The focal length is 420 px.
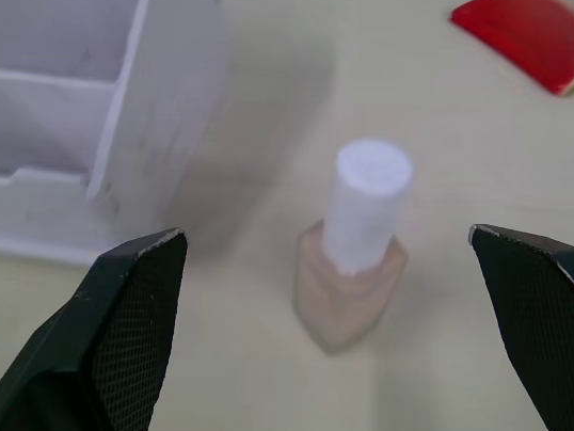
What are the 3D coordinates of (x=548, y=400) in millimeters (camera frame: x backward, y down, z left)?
(-73, 32, -45)

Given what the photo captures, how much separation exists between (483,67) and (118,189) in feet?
1.01

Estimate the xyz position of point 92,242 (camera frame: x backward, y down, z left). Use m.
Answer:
(-0.206, 0.013, 0.094)

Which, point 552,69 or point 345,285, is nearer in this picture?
point 345,285

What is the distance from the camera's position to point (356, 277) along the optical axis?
15.9cm

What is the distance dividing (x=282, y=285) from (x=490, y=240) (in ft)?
0.44

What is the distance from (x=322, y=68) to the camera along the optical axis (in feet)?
1.11

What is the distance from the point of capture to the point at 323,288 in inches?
6.46

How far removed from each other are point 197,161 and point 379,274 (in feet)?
0.51

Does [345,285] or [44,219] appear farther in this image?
[44,219]

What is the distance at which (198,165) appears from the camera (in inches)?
10.59

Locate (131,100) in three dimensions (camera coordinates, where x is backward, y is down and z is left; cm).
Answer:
(-17.8, -4.9, 6.6)

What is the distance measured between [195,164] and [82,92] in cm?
9.4

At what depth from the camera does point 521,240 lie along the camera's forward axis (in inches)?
3.25

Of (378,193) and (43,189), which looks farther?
(43,189)

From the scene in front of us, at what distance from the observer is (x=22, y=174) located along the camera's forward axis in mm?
175

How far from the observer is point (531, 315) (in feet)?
0.25

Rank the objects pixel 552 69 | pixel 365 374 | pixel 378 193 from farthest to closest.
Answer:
pixel 552 69 > pixel 365 374 > pixel 378 193

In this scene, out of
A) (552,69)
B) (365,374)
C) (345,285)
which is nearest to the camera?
(345,285)

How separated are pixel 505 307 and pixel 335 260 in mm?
74

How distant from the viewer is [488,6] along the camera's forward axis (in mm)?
364

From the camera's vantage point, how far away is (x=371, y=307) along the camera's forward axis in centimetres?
17.4
